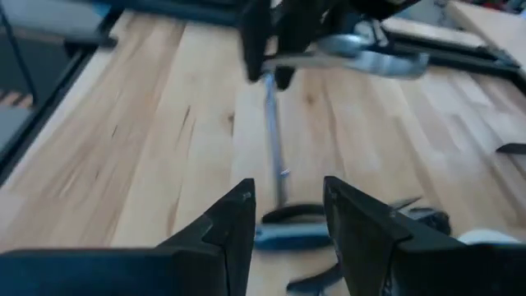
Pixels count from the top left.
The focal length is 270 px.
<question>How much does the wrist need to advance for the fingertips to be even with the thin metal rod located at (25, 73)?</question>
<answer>196 mm</answer>
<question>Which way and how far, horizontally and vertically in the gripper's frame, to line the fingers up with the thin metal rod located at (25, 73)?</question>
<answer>left: 264 mm, then up: 31 mm</answer>
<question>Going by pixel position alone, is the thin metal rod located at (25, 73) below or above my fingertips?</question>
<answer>above</answer>
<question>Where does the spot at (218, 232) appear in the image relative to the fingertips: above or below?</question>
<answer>below</answer>
